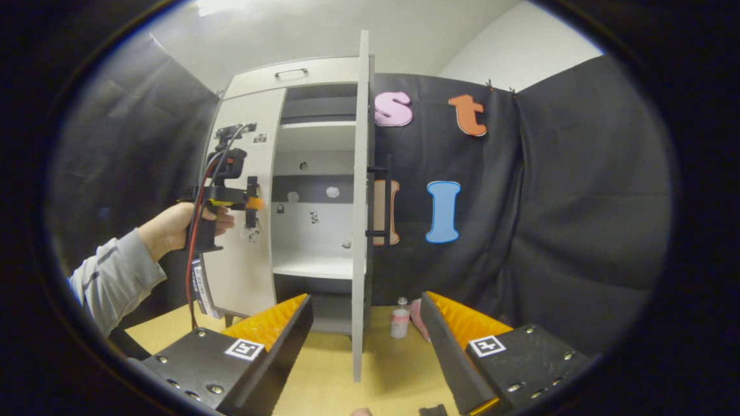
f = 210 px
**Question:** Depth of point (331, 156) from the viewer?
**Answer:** Looks like 79.6 cm.

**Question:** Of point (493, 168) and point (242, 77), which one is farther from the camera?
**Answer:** Point (493, 168) is farther.

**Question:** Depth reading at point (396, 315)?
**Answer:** Maybe 62.5 cm.

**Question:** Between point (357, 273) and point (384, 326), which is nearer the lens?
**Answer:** Point (357, 273), by the look of it.

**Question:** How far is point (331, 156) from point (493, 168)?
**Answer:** approx 72.2 cm

